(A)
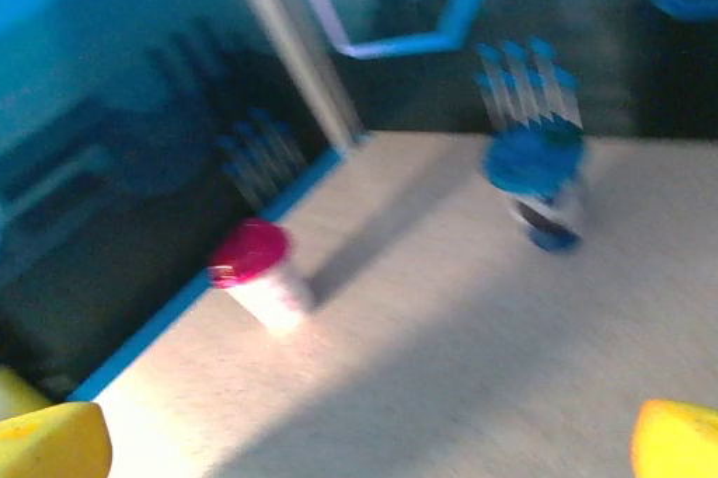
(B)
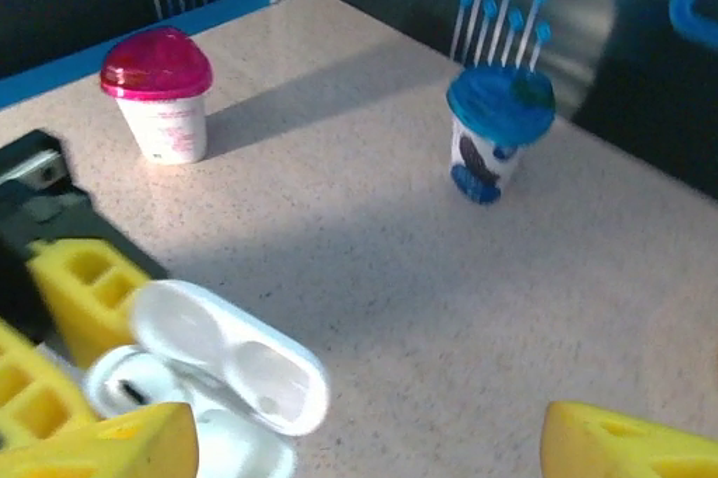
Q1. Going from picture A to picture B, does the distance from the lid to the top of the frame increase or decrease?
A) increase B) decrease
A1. B

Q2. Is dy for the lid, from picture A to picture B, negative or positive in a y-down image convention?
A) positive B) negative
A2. B

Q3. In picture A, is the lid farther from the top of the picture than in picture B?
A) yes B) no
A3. A

